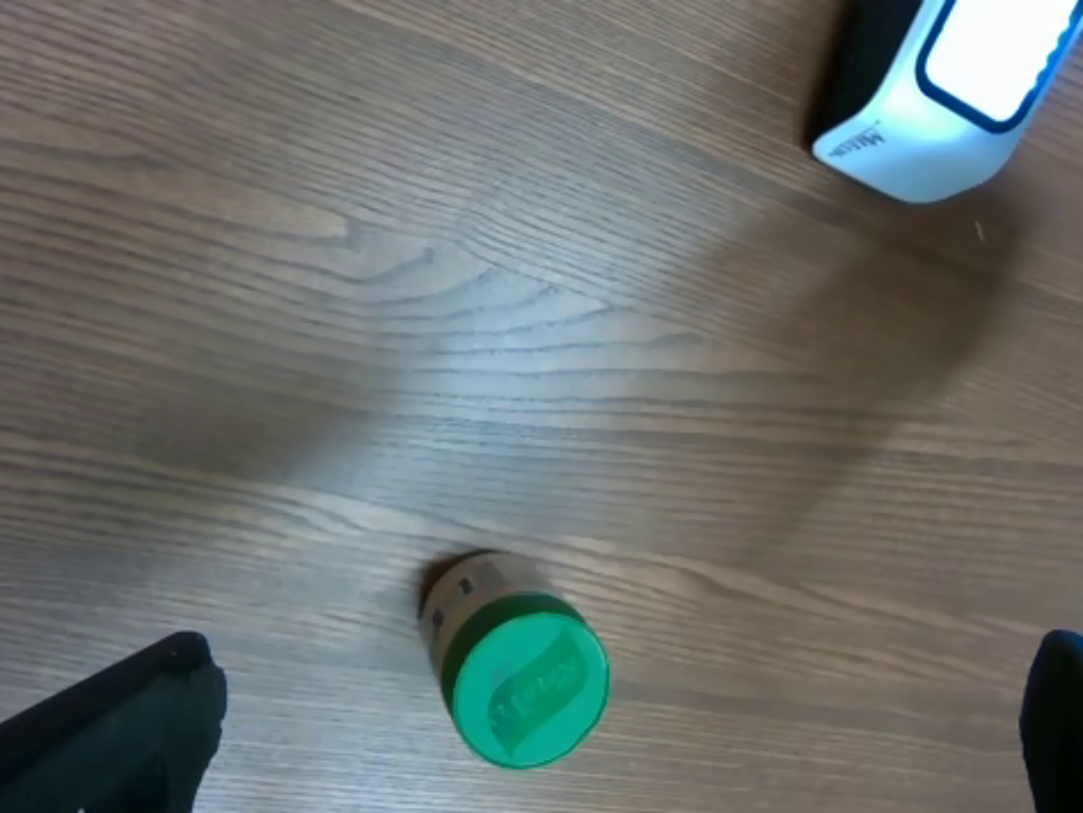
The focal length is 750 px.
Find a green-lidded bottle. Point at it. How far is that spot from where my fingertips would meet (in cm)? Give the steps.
Where the fingertips would meet: at (576, 676), depth ≈ 9.5 cm
Green-lidded bottle: at (516, 649), depth ≈ 28.7 cm
Ahead = object depth - fingertip depth = 28.7 - 9.5 = 19.2 cm
Right of the fingertips ≈ -2.5 cm
Down from the fingertips ≈ 5.7 cm
Distance = sqrt(ahead^2 + right^2 + down^2) = sqrt(19.2^2 + (-2.5)^2 + 5.7^2) = 20.2 cm
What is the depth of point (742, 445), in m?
0.413
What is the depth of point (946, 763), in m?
0.496
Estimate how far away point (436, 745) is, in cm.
37.2
